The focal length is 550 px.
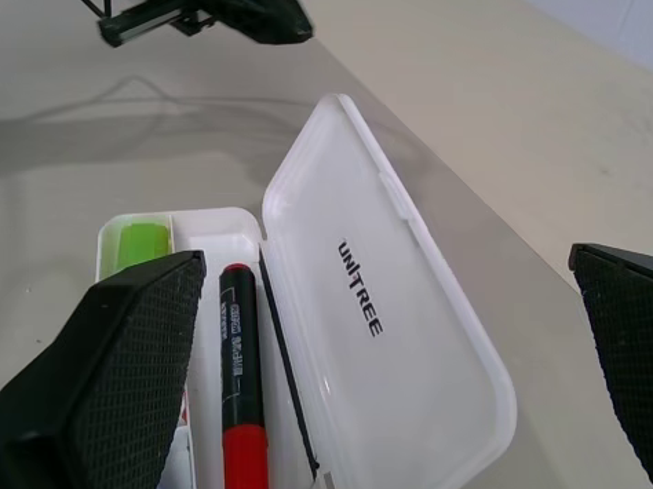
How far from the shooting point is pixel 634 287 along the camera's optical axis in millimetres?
80

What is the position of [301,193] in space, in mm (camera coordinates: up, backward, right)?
(29, -305, -14)

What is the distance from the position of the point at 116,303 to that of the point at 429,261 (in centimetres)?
15.0

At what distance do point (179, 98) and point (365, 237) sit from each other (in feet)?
0.950

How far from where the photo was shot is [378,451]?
216mm

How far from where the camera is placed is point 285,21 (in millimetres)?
264

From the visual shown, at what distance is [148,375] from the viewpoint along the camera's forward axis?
74 mm

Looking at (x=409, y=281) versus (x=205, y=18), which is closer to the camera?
(x=409, y=281)

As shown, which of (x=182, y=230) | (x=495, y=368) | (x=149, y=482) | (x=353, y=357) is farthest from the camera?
(x=182, y=230)

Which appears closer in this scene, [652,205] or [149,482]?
[149,482]

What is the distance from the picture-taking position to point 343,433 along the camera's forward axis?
9.26 inches

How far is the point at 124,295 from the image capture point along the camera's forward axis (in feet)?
0.242

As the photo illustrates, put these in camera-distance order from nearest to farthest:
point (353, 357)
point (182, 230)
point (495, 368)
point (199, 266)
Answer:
point (199, 266)
point (495, 368)
point (353, 357)
point (182, 230)

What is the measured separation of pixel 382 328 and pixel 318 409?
55 mm

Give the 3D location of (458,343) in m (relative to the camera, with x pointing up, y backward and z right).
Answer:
(-0.034, -0.188, 0.046)

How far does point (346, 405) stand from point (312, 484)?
0.135 ft

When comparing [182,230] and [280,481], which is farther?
[182,230]

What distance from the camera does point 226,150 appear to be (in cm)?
42.3

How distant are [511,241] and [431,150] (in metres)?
0.123

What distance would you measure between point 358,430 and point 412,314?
5.7 cm

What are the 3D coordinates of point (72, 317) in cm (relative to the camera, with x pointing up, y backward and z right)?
(-0.9, -7.1, -3.3)

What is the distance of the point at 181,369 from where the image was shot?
91 mm

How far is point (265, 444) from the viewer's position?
0.799 ft
